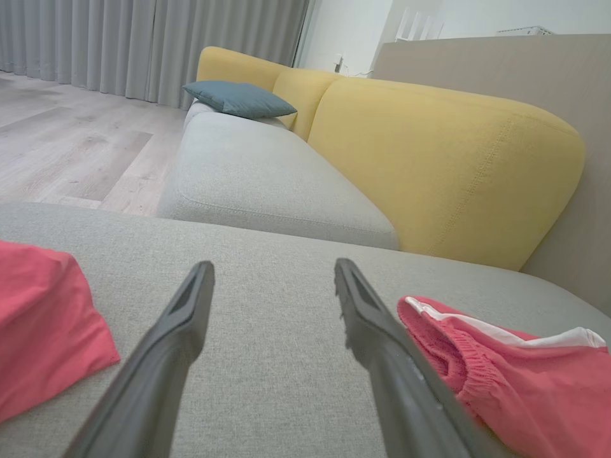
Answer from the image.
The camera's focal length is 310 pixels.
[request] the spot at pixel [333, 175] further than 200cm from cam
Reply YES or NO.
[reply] NO
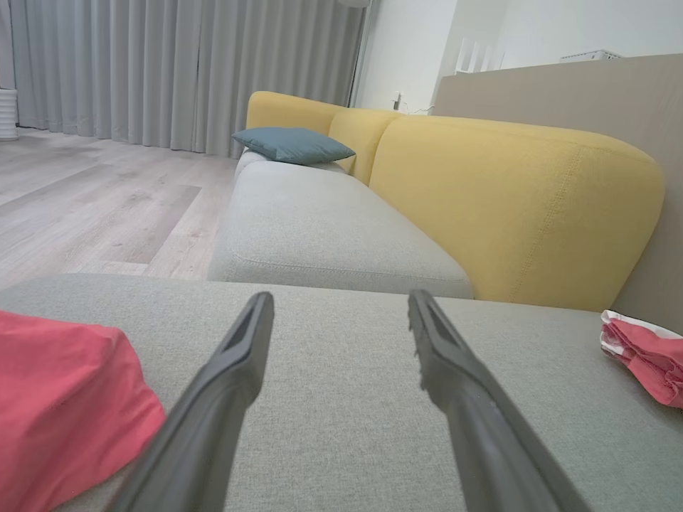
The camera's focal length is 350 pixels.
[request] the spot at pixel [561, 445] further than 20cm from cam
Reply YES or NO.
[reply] YES
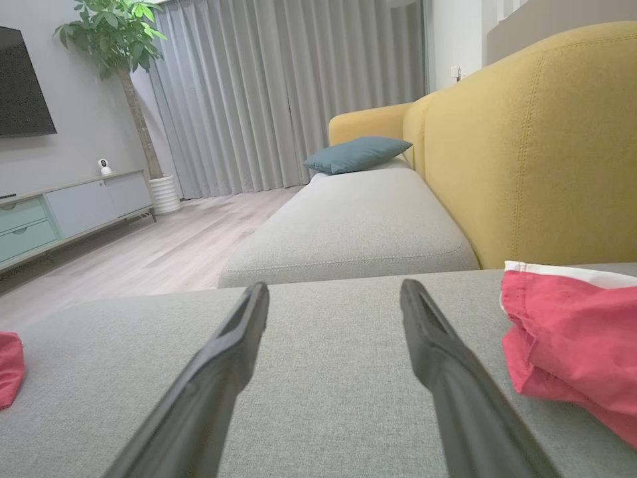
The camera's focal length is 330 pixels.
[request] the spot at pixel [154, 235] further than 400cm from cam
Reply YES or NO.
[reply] NO
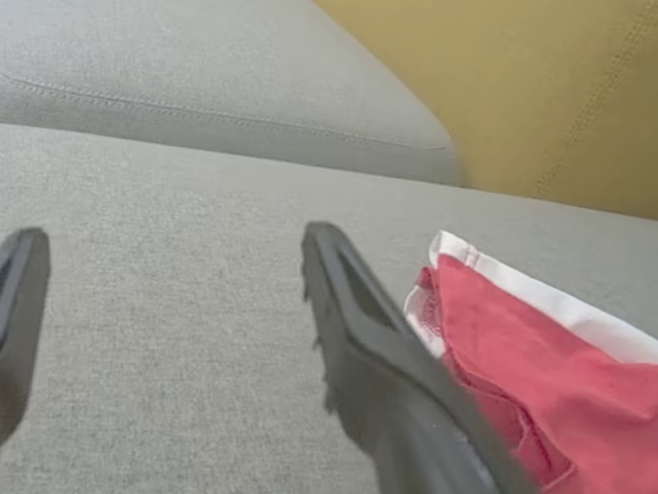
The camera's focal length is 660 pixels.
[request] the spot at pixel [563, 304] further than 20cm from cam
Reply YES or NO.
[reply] YES
